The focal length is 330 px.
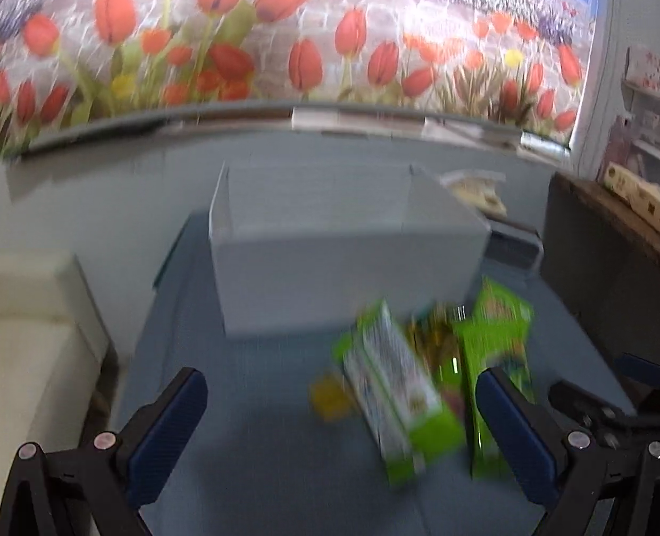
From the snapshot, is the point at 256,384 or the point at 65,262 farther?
the point at 65,262

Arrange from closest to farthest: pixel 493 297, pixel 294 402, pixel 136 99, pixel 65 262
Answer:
pixel 294 402 → pixel 493 297 → pixel 136 99 → pixel 65 262

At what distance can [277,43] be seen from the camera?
1.521 feet

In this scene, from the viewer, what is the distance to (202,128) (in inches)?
22.18

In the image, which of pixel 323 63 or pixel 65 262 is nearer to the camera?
pixel 323 63

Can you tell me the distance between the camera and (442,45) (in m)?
0.509

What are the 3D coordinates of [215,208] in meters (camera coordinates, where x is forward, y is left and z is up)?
(0.317, 0.118, 0.061)

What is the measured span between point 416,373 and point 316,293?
132mm

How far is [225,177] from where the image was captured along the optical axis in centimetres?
42.0

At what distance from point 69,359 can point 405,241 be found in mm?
805

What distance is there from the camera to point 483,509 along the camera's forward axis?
0.632 feet

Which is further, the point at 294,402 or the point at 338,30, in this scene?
the point at 338,30

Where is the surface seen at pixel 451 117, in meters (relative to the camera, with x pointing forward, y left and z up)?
(0.616, -0.257, 0.326)

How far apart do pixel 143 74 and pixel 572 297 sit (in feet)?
4.841

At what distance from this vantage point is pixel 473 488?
209 mm

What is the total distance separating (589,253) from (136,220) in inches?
53.90

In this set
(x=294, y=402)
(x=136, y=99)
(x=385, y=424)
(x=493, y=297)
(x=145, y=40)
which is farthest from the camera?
(x=136, y=99)

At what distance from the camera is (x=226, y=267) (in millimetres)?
283

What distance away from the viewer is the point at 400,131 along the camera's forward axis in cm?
64.5

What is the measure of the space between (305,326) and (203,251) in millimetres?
210

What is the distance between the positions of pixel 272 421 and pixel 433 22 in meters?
0.687

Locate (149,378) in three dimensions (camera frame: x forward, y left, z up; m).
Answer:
(0.276, 0.180, -0.108)

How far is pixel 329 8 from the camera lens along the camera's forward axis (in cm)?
43.7
